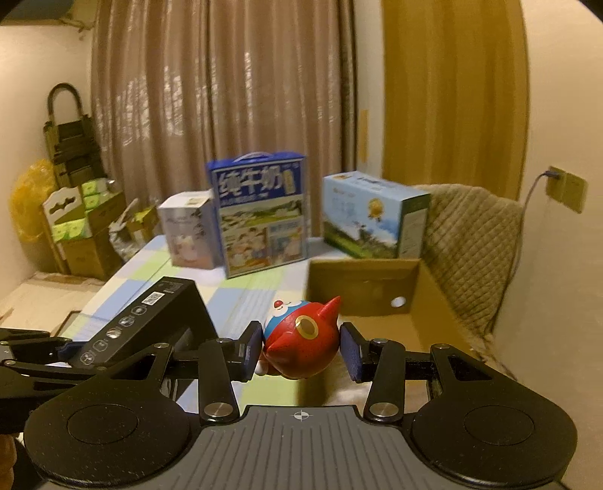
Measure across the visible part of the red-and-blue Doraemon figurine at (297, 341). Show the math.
Real span: about 3.8 cm
Opposite edges: (297, 379), (298, 301)
Span in pixels = sqrt((298 - 297)^2 + (379 - 301)^2) = 78 px
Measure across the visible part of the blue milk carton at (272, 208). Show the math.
Real span: about 21.9 cm
Opposite edges: (217, 219), (305, 203)
Span in pixels = sqrt((305 - 217)^2 + (219 - 203)^2) = 89 px
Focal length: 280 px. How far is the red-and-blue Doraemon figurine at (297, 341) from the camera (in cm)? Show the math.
Distance = focal length * real span / span in pixels = 280 * 3.8 / 78 = 13.6 cm
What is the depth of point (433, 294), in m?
0.426
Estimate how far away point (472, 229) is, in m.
0.755
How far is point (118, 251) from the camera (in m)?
1.214
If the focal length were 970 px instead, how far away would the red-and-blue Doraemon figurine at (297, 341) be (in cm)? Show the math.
Distance = focal length * real span / span in pixels = 970 * 3.8 / 78 = 47.3 cm
